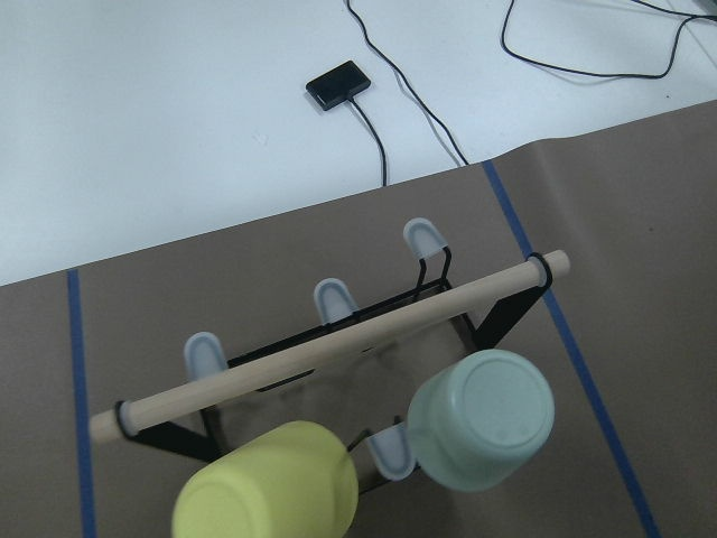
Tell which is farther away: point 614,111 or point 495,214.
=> Point 614,111.
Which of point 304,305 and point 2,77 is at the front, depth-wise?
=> Point 304,305.
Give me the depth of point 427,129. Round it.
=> 62 centimeters.
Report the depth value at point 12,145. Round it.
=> 57 centimeters.
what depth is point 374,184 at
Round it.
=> 58 centimeters.
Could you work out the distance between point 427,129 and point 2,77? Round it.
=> 50 centimeters.
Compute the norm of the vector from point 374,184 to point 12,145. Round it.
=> 40 centimeters.
